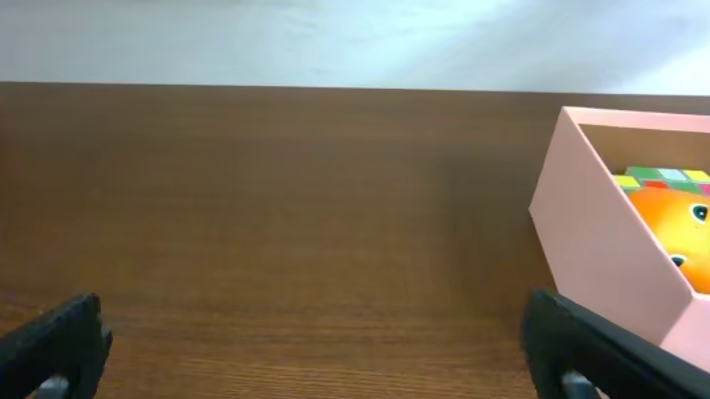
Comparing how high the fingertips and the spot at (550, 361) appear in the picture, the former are higher.
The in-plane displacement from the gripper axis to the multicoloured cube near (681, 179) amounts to 0.273 m right and 0.085 m down.
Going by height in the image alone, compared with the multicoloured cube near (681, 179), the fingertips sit lower.
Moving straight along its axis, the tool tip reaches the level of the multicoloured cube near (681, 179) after 0.216 m.
